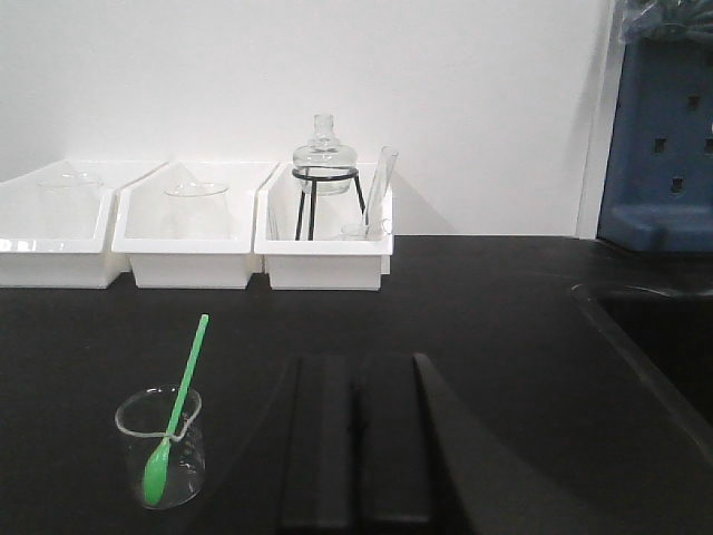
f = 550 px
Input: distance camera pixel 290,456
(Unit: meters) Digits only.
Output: 0.080
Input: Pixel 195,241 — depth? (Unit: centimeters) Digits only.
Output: 60.1
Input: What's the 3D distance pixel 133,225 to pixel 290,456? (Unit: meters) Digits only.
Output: 0.599
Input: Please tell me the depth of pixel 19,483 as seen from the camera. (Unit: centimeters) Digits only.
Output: 35.3
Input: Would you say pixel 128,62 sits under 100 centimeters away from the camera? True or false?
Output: true
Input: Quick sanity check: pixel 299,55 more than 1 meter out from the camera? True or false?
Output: false
